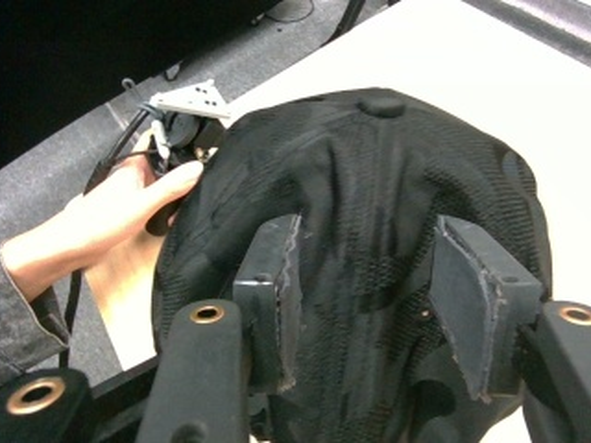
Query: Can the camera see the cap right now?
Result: Yes
